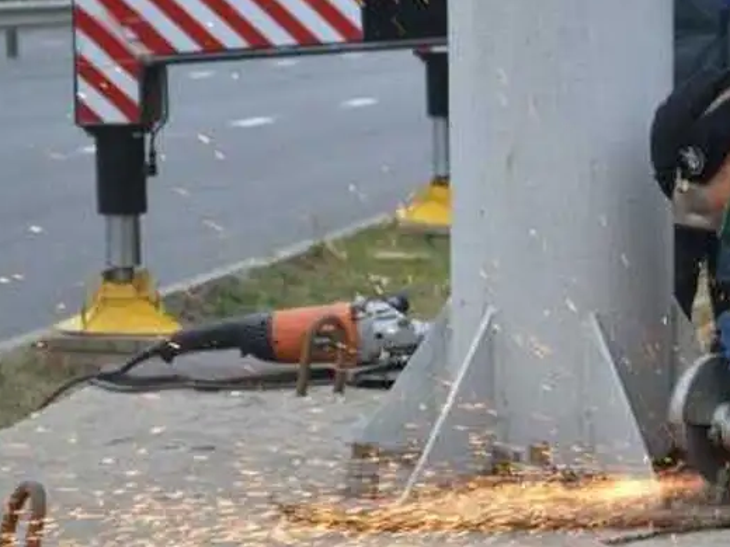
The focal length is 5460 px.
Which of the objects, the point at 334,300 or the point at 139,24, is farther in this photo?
the point at 334,300

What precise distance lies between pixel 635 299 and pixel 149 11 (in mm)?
5278

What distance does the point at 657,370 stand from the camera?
11.5 metres

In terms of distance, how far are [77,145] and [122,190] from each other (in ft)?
67.3

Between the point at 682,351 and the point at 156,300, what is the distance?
5519mm

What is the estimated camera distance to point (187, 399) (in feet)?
45.7

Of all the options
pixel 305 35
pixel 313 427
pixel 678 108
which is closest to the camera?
pixel 678 108

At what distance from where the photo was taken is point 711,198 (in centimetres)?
1053

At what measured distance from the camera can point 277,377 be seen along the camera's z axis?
14.3 meters

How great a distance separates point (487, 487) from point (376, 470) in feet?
1.05

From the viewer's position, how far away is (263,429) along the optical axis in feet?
43.0

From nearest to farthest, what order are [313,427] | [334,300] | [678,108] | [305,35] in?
1. [678,108]
2. [313,427]
3. [305,35]
4. [334,300]

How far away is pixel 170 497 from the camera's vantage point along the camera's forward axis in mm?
11570

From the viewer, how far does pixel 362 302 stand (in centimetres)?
1471

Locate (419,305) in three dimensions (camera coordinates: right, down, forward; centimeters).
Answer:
(19, 11, 1911)

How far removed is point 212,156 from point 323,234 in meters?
11.7

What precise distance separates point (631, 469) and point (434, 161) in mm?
14086

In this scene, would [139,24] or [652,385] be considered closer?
[652,385]

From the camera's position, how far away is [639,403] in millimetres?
11369

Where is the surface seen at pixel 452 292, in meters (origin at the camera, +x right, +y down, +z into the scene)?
(0.19, 0.04, 11.58)

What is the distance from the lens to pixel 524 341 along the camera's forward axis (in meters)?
11.3

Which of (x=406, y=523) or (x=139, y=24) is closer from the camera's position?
(x=406, y=523)

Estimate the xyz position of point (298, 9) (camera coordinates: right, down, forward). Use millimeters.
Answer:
(-198, -786, 16213)
